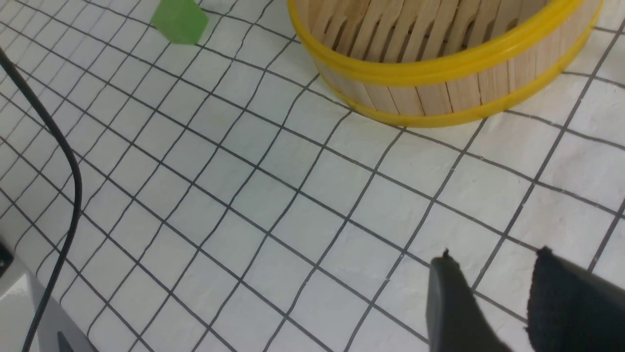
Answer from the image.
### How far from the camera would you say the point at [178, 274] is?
14.0 inches

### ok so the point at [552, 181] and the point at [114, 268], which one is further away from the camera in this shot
the point at [114, 268]

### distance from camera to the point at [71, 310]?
15.1 inches

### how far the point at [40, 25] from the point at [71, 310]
17.0 inches

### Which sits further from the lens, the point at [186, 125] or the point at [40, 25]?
the point at [40, 25]

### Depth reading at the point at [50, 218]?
17.4 inches

